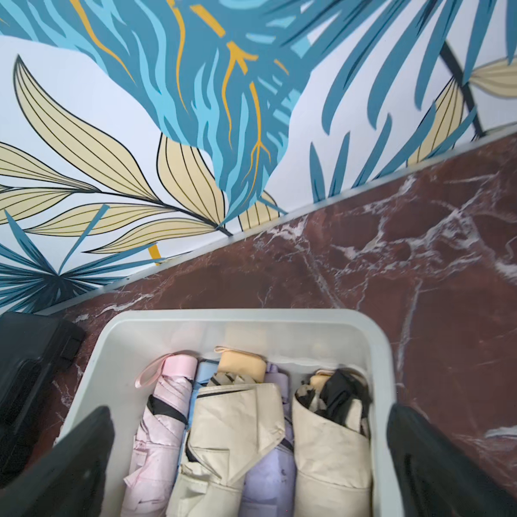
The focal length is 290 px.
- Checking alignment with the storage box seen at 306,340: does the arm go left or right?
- It's right for the storage box seen at 306,340.
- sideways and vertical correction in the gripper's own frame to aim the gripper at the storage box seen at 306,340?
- It's 2.0 in right and 4.0 in down.
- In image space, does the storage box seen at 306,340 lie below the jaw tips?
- No.
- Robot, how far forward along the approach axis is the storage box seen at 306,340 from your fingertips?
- I'd say 5.9 in.
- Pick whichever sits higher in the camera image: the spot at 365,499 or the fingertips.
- The fingertips are higher in the camera image.
